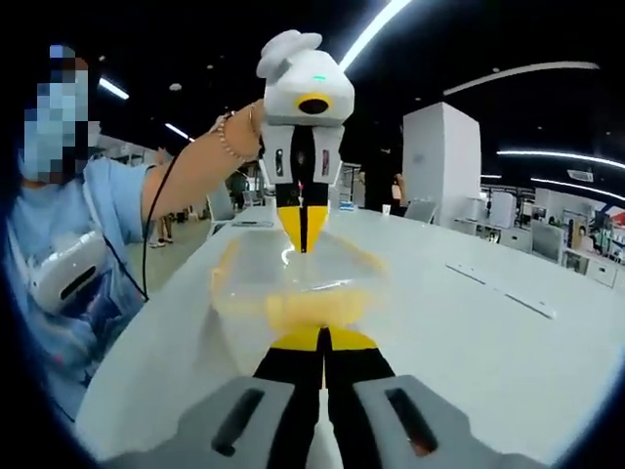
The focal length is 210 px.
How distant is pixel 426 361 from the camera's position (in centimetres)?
15.0

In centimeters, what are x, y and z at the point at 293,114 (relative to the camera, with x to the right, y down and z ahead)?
(-2.6, -10.4, 15.0)

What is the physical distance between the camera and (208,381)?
0.368 feet

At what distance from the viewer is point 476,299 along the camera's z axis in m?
0.259

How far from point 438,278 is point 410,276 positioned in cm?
5.9

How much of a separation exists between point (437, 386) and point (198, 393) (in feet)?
0.616

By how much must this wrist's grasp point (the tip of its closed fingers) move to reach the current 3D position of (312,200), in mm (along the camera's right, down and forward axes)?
(-23, -91, 68)

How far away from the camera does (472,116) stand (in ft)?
8.585

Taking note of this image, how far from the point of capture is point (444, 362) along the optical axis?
14.3 centimetres

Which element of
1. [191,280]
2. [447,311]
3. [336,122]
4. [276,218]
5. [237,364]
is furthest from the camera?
[276,218]

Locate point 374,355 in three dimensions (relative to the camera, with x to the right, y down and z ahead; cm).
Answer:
(2.1, 4.9, 7.4)

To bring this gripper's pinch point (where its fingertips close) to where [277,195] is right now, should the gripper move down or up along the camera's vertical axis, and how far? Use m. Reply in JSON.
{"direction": "up", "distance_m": 0.095}

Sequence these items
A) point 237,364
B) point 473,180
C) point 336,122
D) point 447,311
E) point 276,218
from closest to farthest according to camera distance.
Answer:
point 237,364, point 336,122, point 447,311, point 276,218, point 473,180

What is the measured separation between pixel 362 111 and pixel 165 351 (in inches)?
183.01

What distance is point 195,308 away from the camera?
209 millimetres

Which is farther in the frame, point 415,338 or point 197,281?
point 197,281

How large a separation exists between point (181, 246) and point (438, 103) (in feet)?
16.001

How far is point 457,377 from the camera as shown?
0.397 ft

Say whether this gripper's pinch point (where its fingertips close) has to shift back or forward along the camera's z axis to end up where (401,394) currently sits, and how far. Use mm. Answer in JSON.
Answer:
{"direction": "back", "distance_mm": 81}

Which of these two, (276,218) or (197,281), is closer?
(197,281)

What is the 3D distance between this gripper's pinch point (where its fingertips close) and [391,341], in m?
0.096

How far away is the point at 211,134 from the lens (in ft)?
0.765

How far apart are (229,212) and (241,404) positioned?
1.672 metres

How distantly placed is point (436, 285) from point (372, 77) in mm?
3495

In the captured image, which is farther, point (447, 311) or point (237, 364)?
point (447, 311)

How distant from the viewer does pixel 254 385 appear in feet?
0.163

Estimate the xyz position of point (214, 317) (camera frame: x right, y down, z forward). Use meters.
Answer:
(-0.127, 0.091, 0.200)
